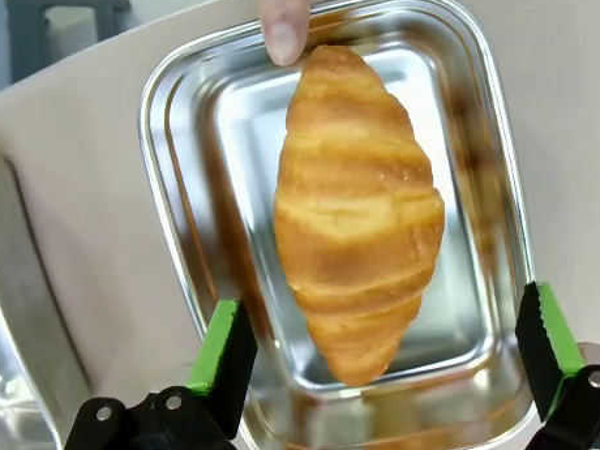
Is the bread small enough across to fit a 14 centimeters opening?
Yes.
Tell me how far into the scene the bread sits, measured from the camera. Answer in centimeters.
About 17.1 centimeters.
